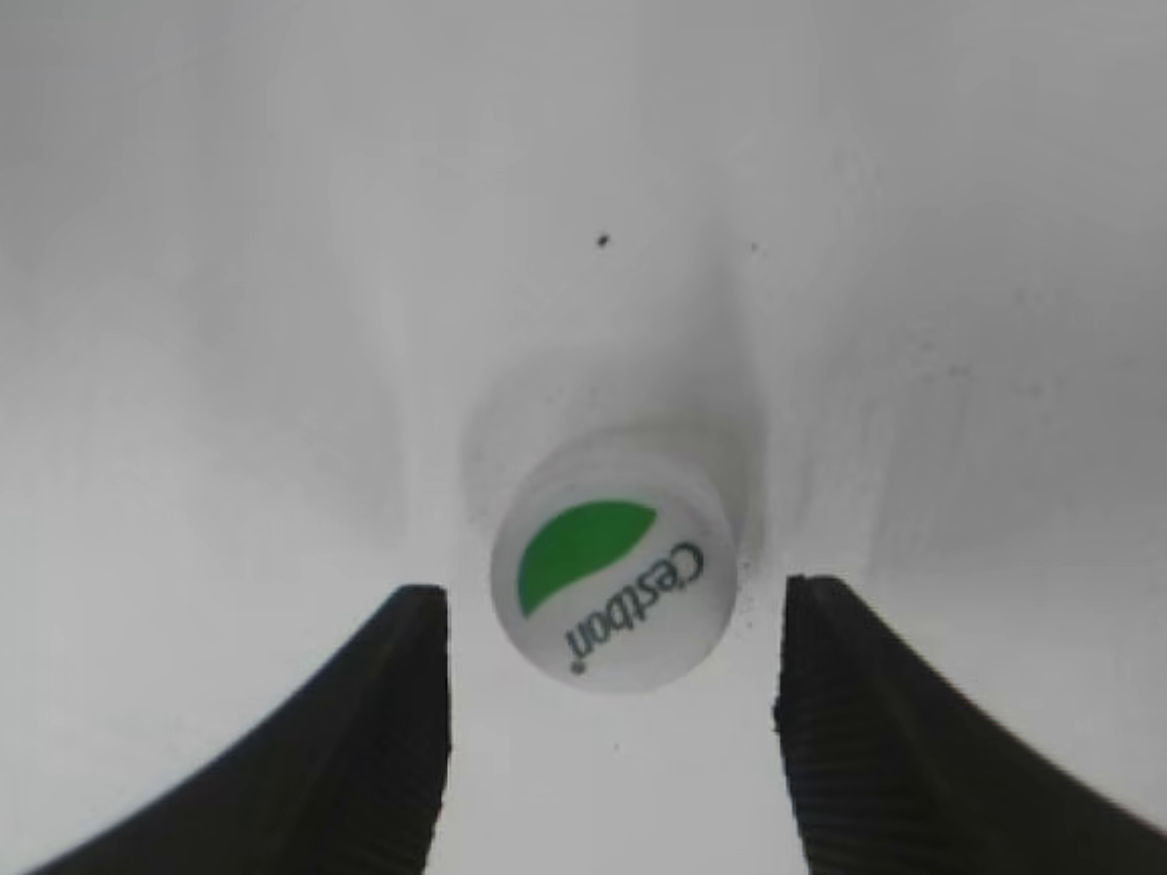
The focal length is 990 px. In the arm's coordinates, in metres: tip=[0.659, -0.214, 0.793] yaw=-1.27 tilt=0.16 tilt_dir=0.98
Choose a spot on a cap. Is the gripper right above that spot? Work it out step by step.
Cap: at (613, 575)
Where the gripper would land: (628, 595)
Offset right in the image ≈ -0.001 m
Offset up in the image ≈ 0.011 m
Image right, in the arm's axes = (cos(yaw), sin(yaw)) = (cos(-1.27), sin(-1.27)) = (0.296, -0.955)
Image up, in the arm's axes = (-sin(yaw), cos(yaw)) = (0.955, 0.296)
Move = offset right * image right + offset up * image up = -0.001 * (0.296, -0.955) + 0.011 * (0.955, 0.296) = (0.010, 0.004) m
Target = tip + move = (0.659, -0.214) + (0.010, 0.004) = (0.669, -0.210) m
Length of the move = sqrt(0.010^2 + 0.004^2) = 0.011 m
Lined up (within 0.02 m)? 0.011 < 0.02, so yes
